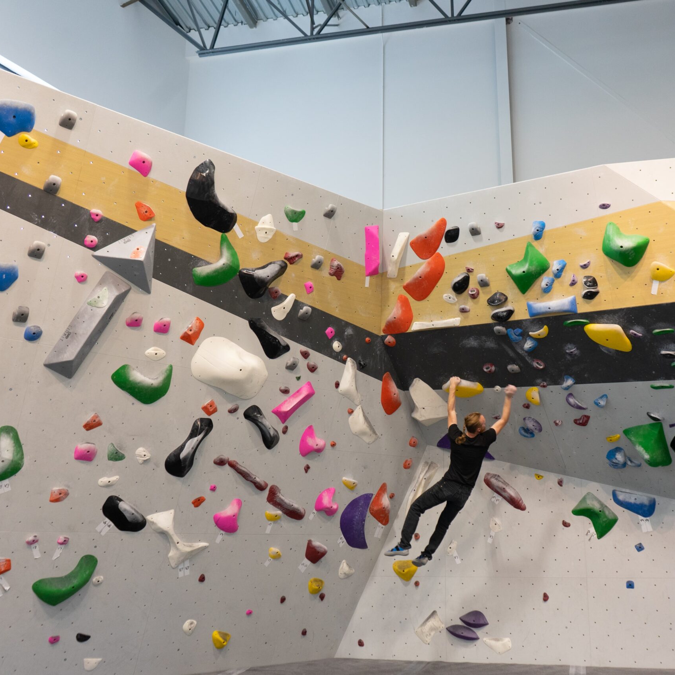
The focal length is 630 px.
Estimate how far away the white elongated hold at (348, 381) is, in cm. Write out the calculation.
Edge pixels: (348, 358), (355, 404)
Physical size ~ 33.7 cm
Size in the image = sqrt((355 - 348)**2 + (404 - 358)**2) = 47 px
Distance from the camera = focal length * physical size / size in the image = 630 * 33.7 / 47 = 451.7 cm
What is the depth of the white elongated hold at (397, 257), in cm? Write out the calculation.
Edge pixels: (404, 232), (389, 277)
Physical size ~ 36.0 cm
Size in the image = sqrt((404 - 389)**2 + (277 - 232)**2) = 47 px
Distance from the camera = focal length * physical size / size in the image = 630 * 36.0 / 47 = 482.6 cm
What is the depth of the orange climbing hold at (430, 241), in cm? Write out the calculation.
Edge pixels: (410, 247), (446, 220)
Physical size ~ 33.0 cm
Size in the image = sqrt((446 - 410)**2 + (247 - 220)**2) = 45 px
Distance from the camera = focal length * physical size / size in the image = 630 * 33.0 / 45 = 462.0 cm
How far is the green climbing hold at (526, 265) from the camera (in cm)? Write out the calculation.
Edge pixels: (541, 253), (514, 282)
Physical size ~ 26.9 cm
Size in the image = sqrt((541 - 514)**2 + (282 - 253)**2) = 40 px
Distance from the camera = focal length * physical size / size in the image = 630 * 26.9 / 40 = 423.7 cm
